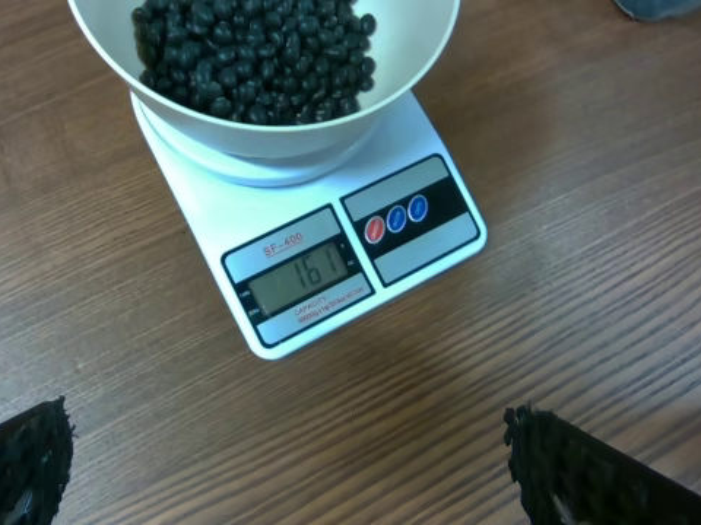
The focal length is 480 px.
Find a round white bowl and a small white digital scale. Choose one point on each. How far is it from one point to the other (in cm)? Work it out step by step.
Round white bowl: pixel (415, 22), depth: about 23.3 cm
Small white digital scale: pixel (319, 247), depth: about 25.7 cm
Difference across the image: about 12.0 cm
Depth difference = 25.7 - 23.3 = 2.4 cm
Straight-line distance = sqrt(difference across the image^2 + depth difference^2) = sqrt(12.0^2 + 2.4^2) = 12.2 cm
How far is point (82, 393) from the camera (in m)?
0.247
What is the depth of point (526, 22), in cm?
33.0
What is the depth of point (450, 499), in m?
0.256
